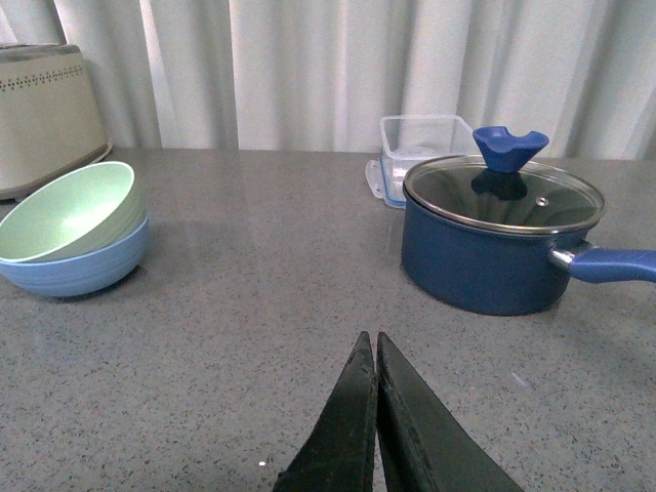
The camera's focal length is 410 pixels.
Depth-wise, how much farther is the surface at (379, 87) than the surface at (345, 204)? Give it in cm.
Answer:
Approx. 13.3 cm
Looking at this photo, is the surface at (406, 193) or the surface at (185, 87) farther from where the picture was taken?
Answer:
The surface at (185, 87)
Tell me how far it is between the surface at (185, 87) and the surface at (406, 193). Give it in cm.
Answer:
Approx. 52.4 cm
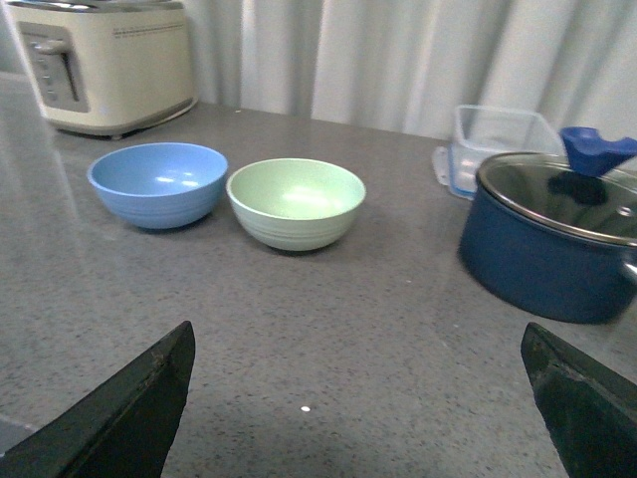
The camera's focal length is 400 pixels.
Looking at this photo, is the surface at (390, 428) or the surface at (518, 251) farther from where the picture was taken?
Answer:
The surface at (518, 251)
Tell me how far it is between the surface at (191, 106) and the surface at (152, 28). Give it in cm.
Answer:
Approx. 17.3 cm
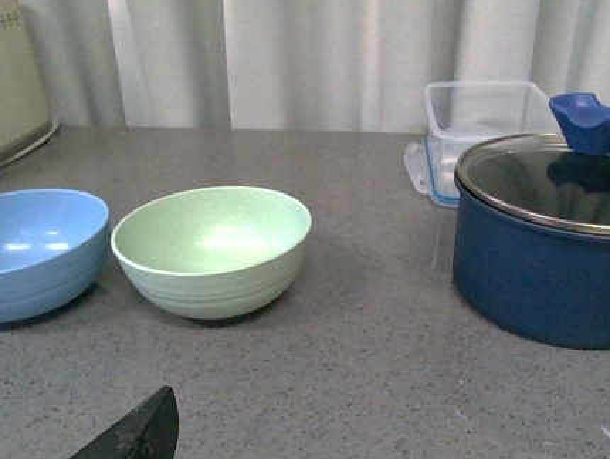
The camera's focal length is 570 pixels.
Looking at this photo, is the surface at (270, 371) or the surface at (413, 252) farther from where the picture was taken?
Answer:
The surface at (413, 252)
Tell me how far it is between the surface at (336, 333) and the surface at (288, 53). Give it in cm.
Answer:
Approx. 48.6 cm
